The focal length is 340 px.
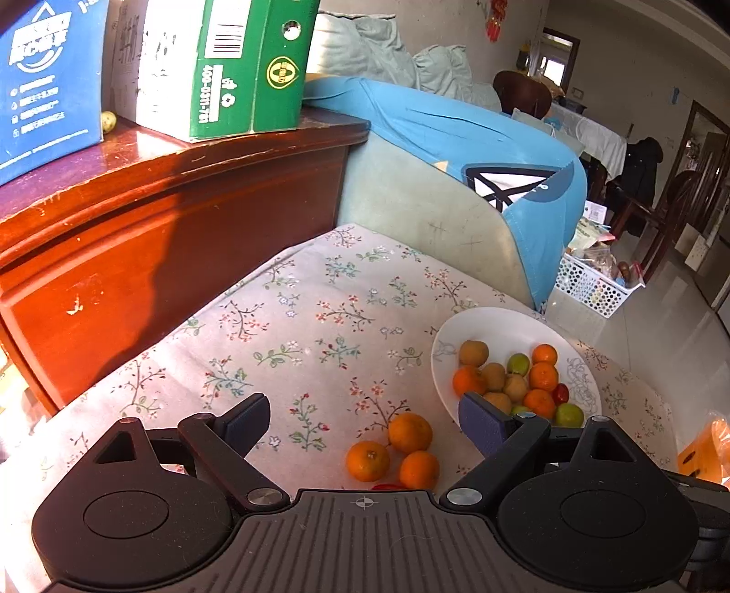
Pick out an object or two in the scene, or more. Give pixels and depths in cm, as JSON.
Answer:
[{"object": "floral cloth", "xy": [292, 319], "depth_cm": 33.9}]

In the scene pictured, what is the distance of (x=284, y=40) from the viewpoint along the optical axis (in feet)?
0.691

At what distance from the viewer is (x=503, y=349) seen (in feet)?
1.156

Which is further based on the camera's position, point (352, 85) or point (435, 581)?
point (352, 85)

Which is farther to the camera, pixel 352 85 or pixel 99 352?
pixel 352 85

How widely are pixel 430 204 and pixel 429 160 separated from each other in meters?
0.059

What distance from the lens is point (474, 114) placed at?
0.345 metres

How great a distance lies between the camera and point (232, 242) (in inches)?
13.02

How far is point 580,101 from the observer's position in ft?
9.903

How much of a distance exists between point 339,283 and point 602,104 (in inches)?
182.78

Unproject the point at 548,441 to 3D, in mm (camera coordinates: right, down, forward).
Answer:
(53, 37, 85)

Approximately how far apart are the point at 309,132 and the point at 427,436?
0.308m

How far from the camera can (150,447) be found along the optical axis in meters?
0.071

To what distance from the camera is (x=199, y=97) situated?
0.194m

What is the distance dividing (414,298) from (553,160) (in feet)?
0.778

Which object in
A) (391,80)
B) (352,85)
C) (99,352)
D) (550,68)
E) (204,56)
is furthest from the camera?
(550,68)

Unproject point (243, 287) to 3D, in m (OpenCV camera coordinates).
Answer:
(-0.134, -0.031, 0.356)

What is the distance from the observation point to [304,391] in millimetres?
280
